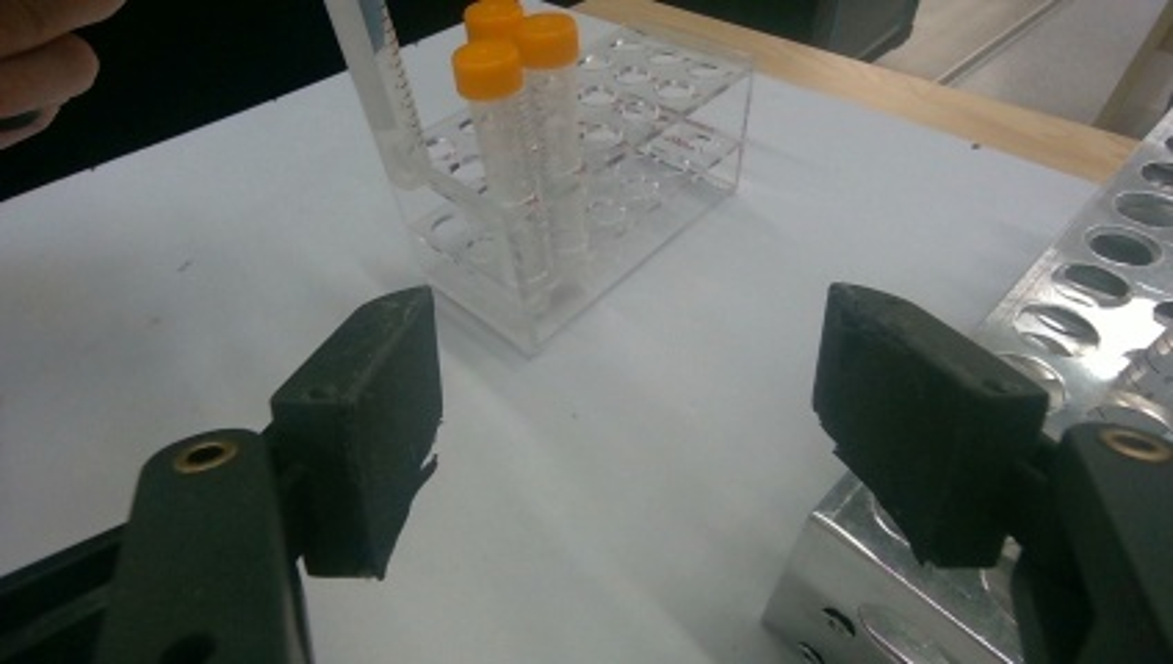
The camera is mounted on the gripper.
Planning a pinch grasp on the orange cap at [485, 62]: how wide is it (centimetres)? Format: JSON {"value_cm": 2}
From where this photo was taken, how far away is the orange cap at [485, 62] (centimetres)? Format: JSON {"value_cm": 18}
